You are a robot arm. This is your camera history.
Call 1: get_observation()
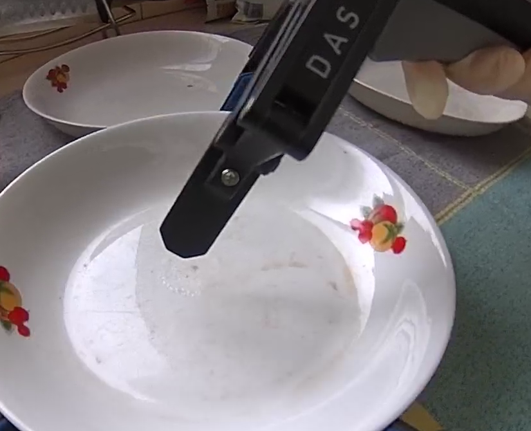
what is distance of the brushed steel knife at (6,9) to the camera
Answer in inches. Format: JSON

{"estimate_in": 13.5}

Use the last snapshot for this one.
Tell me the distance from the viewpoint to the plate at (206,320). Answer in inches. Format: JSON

{"estimate_in": 6.5}

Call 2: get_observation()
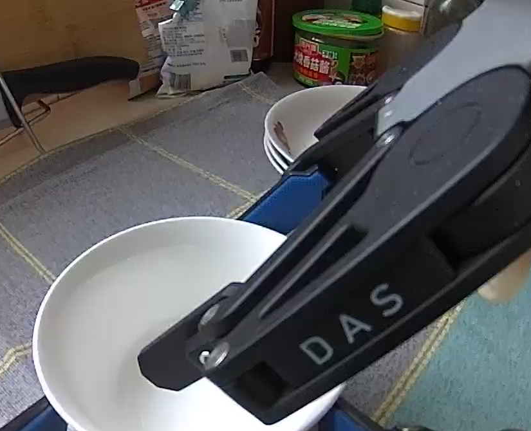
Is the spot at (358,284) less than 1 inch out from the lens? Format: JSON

{"estimate": false}

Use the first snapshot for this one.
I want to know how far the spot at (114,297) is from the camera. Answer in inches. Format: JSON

{"estimate_in": 6.7}

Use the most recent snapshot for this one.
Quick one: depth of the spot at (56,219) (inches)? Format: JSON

{"estimate_in": 12.4}

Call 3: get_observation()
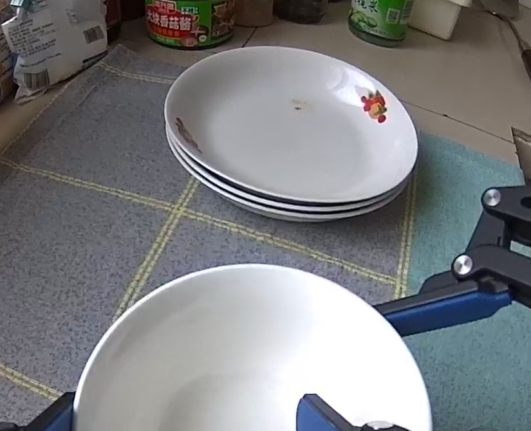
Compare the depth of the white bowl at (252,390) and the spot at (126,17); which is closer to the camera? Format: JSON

{"estimate": "white bowl at (252,390)"}

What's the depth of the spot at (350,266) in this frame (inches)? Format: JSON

{"estimate_in": 12.1}

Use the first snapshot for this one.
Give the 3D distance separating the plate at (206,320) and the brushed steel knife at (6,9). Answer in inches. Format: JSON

{"estimate_in": 13.5}

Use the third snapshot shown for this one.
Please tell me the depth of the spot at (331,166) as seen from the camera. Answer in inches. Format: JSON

{"estimate_in": 13.7}

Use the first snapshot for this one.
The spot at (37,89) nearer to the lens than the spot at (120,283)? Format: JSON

{"estimate": false}

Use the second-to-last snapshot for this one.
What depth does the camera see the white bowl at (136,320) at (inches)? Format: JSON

{"estimate_in": 7.3}

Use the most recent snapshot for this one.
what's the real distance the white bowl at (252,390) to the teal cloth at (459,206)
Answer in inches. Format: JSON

{"estimate_in": 10.4}

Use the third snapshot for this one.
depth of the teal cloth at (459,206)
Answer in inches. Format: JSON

{"estimate_in": 14.2}

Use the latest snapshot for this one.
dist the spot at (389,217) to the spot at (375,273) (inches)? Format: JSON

{"estimate_in": 2.2}

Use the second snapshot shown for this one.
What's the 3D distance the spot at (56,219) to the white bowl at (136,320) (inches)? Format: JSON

{"estimate_in": 6.5}

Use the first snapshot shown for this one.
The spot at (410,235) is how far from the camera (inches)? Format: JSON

{"estimate_in": 6.5}

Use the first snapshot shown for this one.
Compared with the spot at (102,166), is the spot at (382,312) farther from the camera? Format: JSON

{"estimate": false}

